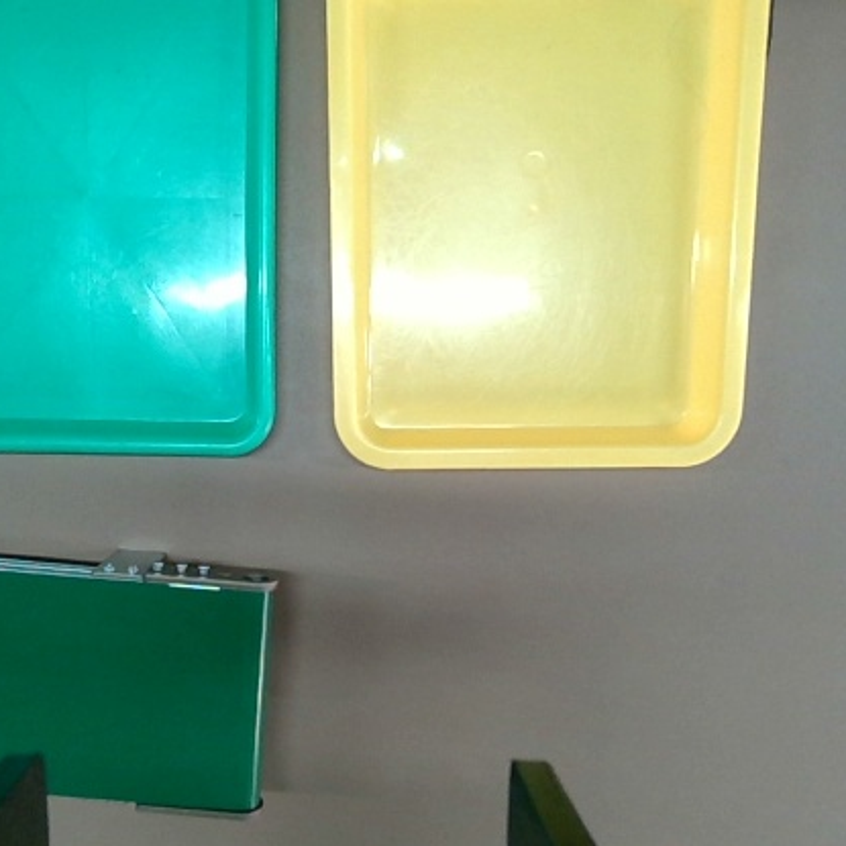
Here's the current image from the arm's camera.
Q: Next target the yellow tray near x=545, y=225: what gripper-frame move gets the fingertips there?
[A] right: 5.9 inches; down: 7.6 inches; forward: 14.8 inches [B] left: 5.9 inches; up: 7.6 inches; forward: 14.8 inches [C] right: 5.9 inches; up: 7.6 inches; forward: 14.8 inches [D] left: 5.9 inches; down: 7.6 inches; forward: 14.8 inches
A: C
